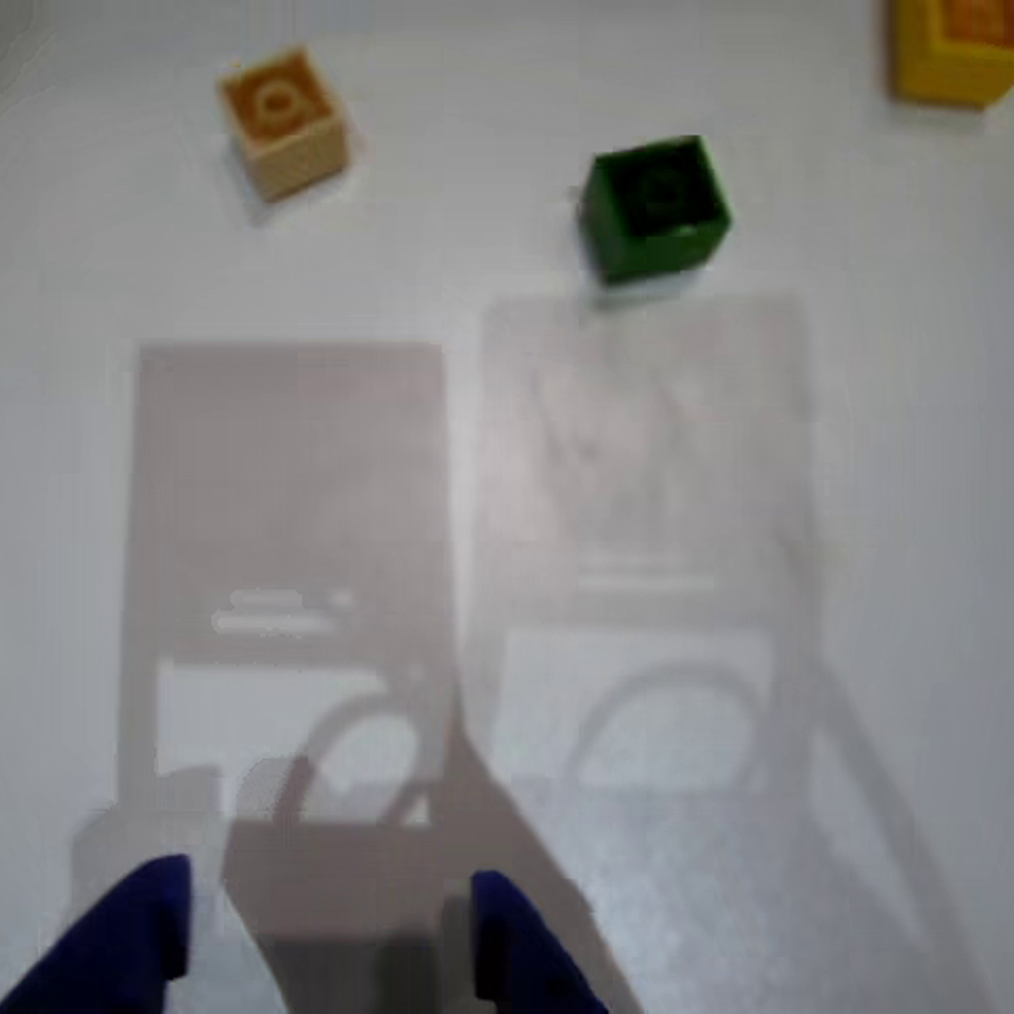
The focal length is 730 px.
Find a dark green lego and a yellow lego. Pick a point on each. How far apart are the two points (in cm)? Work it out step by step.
Dark green lego: pixel (651, 205), depth ≈ 12.0 cm
Yellow lego: pixel (962, 51), depth ≈ 11.9 cm
Gap in the image plane ≈ 5.8 cm
Depth gap = 12.0 − 11.9 = 0.1 cm
Distance = √(gap in the image plane² + depth gap²) = √(5.8² + 0.1²) = 5.8 cm
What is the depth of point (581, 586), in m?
0.12
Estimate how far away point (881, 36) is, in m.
0.13
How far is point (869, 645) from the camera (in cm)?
11.7
